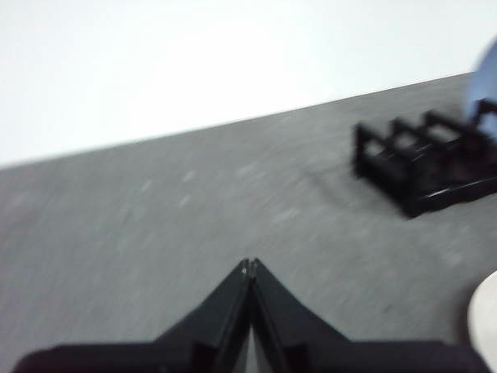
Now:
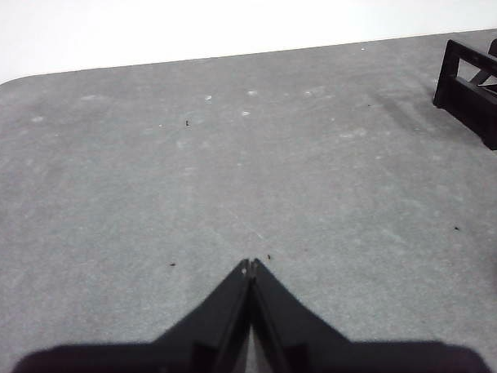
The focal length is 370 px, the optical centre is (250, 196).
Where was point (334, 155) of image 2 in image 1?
[273, 240]
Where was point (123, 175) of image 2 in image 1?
[64, 290]
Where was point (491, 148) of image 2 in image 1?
[408, 217]
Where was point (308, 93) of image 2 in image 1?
[242, 172]
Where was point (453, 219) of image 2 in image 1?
[385, 298]
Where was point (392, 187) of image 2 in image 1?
[328, 269]
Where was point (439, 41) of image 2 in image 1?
[350, 106]
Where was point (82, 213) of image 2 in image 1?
[24, 344]
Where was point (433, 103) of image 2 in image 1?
[353, 174]
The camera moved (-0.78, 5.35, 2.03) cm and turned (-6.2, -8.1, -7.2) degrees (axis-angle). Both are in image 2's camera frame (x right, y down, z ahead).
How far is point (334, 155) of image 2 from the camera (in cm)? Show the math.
Match in image 1: (273, 240)
Lens distortion: small
Corrected for the turn = (273, 240) rotated by (6.2, 8.1, 7.2) degrees = (323, 206)
Shift in y = 206 - 155 = 51 px
Pixels from centre = 206 - 196 = 10 px
Depth = (focal length * move down - pixels from centre * move ahead) / shift = (370 * 5.35 - 10 * 2.03) / 51 = (1979.5 - 20.3) / 51 = 1959.2 / 51 = 38.4 cm
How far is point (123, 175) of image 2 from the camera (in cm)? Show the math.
Match in image 1: (64, 290)
Lens distortion: small
Corrected for the turn = (64, 290) rotated by (6.2, 8.1, 7.2) degrees = (121, 225)
Shift in y = 225 - 175 = 50 px
Pixels from centre = 225 - 196 = 29 px
Depth = (focal length * move down - pixels from centre * move ahead) / shift = (370 * 5.35 - 29 * 2.03) / 50 = (1979.5 - 58.87) / 50 = 1920.63 / 50 = 38.4 cm
